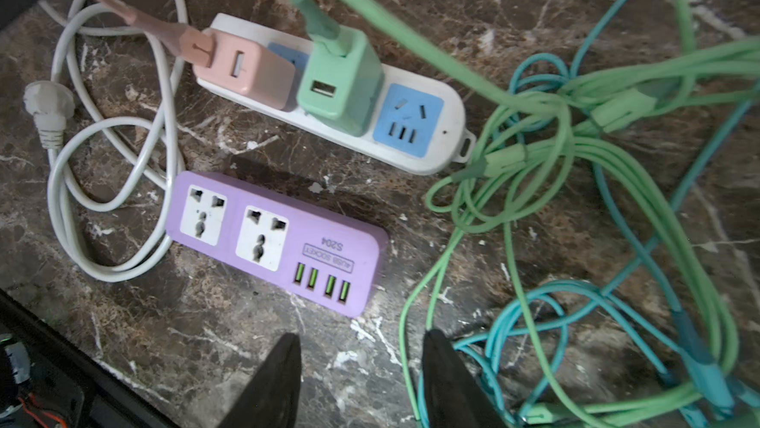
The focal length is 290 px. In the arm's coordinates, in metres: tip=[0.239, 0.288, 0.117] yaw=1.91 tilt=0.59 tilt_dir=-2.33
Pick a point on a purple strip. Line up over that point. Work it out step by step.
Purple strip: at (275, 239)
Where the gripper would land: (404, 269)
Offset right in the image ≈ -0.079 m
Offset up in the image ≈ 0.020 m
Image right, in the arm's axes = (cos(yaw), sin(yaw)) = (cos(1.91), sin(1.91)) = (-0.333, 0.943)
Image up, in the arm's axes = (-sin(yaw), cos(yaw)) = (-0.943, -0.333)
Move = offset right · image right + offset up · image up = -0.079 · (-0.333, 0.943) + 0.020 · (-0.943, -0.333) = (0.007, -0.081) m
Target = tip + move = (0.239, 0.288) + (0.007, -0.081) = (0.246, 0.207) m
Distance to move = √(0.007² + (-0.081)²) = 0.081 m
Already lined up (within 0.02 m)? 0.081 ≥ 0.02, so no
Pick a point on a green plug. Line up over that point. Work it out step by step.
Green plug: at (338, 90)
Where the gripper would land: (404, 269)
Offset right in the image ≈ -0.018 m
Offset up in the image ≈ 0.091 m
Image right, in the arm's axes = (cos(yaw), sin(yaw)) = (cos(1.91), sin(1.91)) = (-0.333, 0.943)
Image up, in the arm's axes = (-sin(yaw), cos(yaw)) = (-0.943, -0.333)
Move = offset right · image right + offset up · image up = -0.018 · (-0.333, 0.943) + 0.091 · (-0.943, -0.333) = (-0.080, -0.047) m
Target = tip + move = (0.239, 0.288) + (-0.080, -0.047) = (0.159, 0.241) m
Distance to move = √((-0.080)² + (-0.047)²) = 0.093 m
Already lined up (within 0.02 m)? 0.093 ≥ 0.02, so no
